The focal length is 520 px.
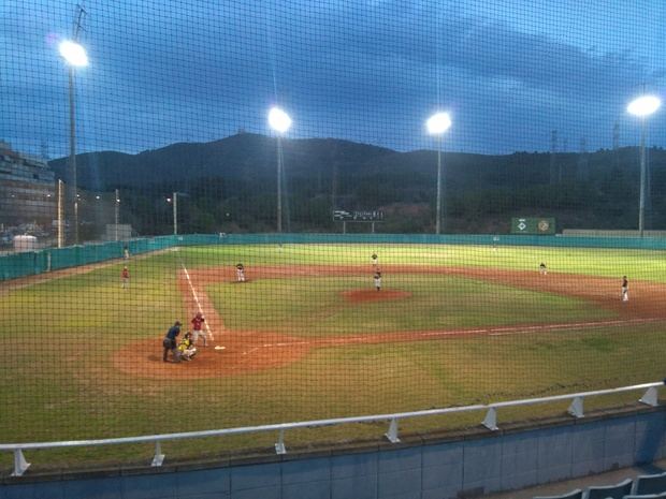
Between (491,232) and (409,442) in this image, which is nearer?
(409,442)

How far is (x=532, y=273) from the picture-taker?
26844mm

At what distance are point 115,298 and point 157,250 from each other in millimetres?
24782

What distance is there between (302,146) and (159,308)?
21.9m

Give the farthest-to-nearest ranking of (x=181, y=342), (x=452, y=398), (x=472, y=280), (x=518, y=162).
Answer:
1. (x=472, y=280)
2. (x=518, y=162)
3. (x=181, y=342)
4. (x=452, y=398)

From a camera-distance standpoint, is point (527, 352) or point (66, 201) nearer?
point (527, 352)

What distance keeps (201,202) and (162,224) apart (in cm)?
1034

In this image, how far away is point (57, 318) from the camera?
1464 cm

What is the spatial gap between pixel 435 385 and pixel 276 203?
3222cm

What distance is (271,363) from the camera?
991cm

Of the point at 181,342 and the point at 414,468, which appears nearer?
the point at 414,468

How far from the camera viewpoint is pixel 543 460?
5156 mm

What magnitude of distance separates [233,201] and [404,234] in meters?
19.3

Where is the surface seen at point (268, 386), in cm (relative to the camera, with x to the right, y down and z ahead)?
(-105, 223, 847)

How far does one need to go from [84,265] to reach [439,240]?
26.0 metres

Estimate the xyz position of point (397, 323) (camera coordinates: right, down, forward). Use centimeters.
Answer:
(169, 193, 1359)

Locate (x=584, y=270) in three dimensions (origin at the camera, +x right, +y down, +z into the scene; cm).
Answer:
(1348, 115, 2798)

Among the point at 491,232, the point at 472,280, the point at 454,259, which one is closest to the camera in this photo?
the point at 472,280

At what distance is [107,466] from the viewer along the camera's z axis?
4.15 meters

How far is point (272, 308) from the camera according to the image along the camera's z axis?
53.4ft

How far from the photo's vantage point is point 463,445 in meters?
4.87

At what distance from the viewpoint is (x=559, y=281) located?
22.9 metres

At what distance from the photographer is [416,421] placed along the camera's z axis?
6.91 meters
